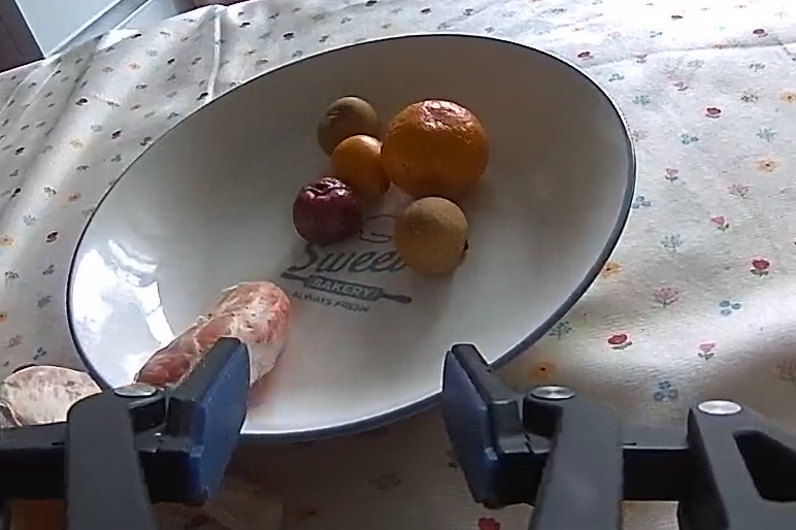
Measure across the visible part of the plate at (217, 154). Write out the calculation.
Real size: about 20.3 cm
Edges: (82, 360), (622, 114)
Size in pixels = sqrt((622 - 82)^2 + (360 - 114)^2) = 593 px
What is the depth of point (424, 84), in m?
0.34
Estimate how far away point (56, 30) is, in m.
1.11
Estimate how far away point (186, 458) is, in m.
0.09
